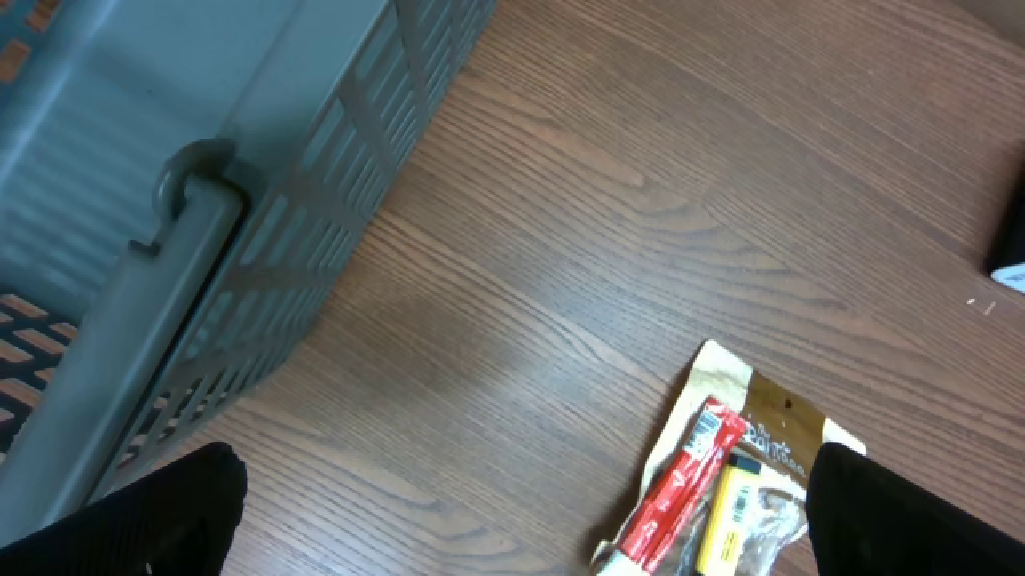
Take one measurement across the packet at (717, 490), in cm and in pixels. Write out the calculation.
Physical size ≈ 12.4 cm
Edge pixels: (649, 455), (802, 535)
Size in pixels = √((802 - 649)² + (535 - 455)²) = 173 px
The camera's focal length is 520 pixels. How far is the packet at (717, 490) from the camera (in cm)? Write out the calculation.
Distance = focal length · physical size / size in pixels = 520 · 12.4 / 173 = 37.3 cm
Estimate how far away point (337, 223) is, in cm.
25.9
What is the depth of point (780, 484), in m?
0.366
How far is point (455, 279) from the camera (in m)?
0.381
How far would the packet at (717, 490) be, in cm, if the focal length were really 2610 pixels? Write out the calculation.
Distance = focal length · physical size / size in pixels = 2610 · 12.4 / 173 = 187.1 cm
